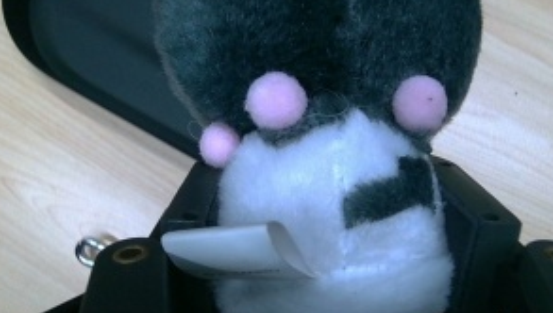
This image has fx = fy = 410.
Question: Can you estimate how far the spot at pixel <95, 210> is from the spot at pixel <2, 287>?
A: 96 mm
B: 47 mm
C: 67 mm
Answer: A

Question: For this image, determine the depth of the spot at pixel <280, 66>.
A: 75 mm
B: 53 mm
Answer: A

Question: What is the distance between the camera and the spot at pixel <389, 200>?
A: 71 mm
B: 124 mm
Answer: A

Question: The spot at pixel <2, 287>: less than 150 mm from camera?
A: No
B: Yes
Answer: A

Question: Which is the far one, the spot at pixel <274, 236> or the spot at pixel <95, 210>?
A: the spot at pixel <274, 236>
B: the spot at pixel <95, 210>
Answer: B

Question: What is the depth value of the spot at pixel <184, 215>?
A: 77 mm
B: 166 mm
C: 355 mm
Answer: A

